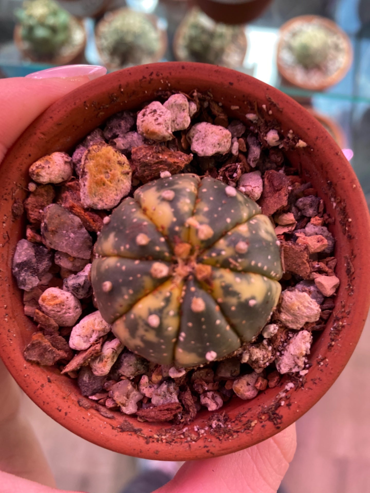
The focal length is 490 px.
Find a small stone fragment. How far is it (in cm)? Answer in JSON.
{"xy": [104, 177], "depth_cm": 8.6}
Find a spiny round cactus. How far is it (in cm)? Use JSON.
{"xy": [186, 271], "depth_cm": 7.0}
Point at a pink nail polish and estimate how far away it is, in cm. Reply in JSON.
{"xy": [70, 72], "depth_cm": 10.4}
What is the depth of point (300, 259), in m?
0.087
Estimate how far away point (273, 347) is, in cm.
8.8
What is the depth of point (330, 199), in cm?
9.0
